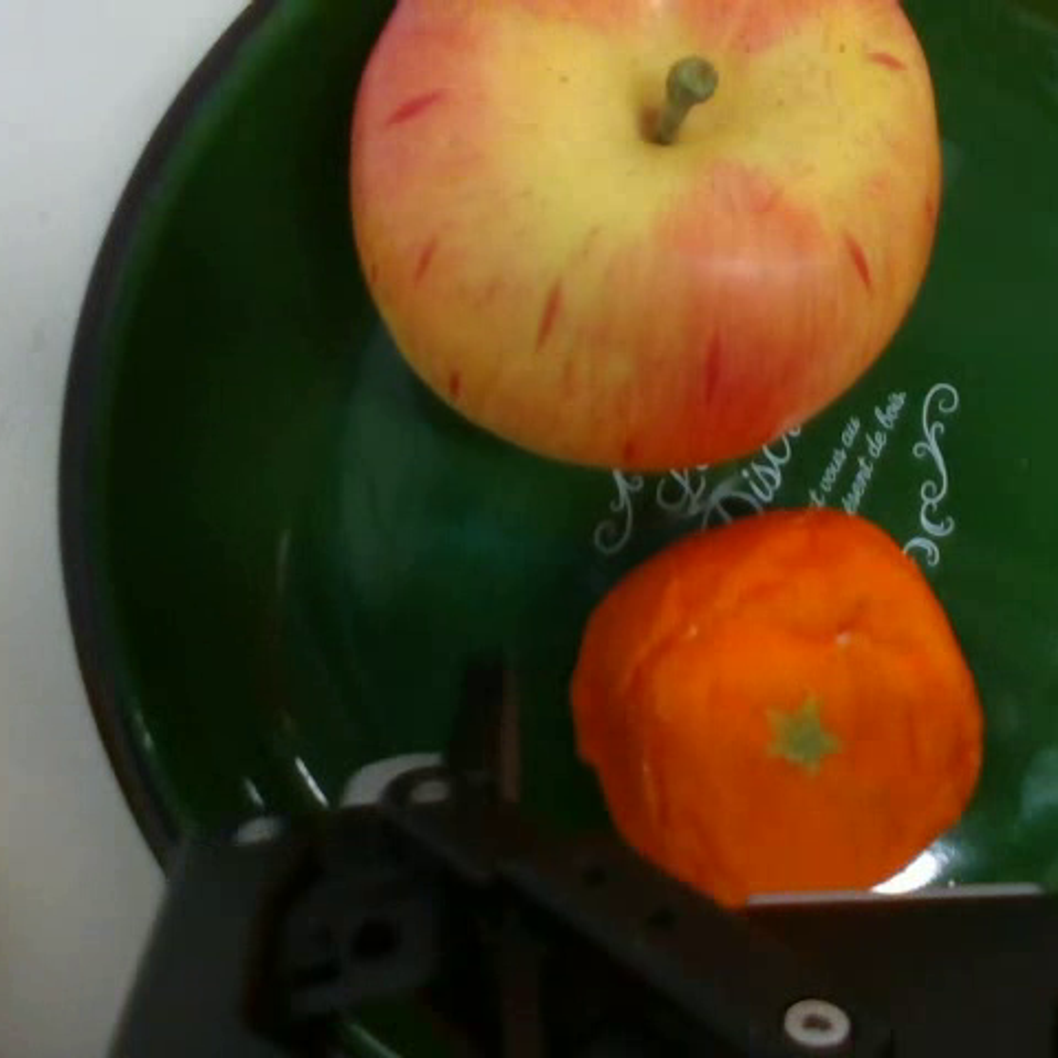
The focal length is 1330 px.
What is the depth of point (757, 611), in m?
0.182
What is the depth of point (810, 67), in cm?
17.0
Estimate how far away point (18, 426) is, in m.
0.227
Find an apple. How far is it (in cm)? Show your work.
Position in the image: (644, 219)
Opposite edges: (355, 235), (933, 235)
Size in the image = 933 - 355 = 578 px
Physical size ≈ 7.7 cm
Depth = focal length × physical size / size in the image = 1330 × 7.7 / 578 = 17.7 cm
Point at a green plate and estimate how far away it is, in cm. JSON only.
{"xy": [296, 541], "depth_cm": 22.1}
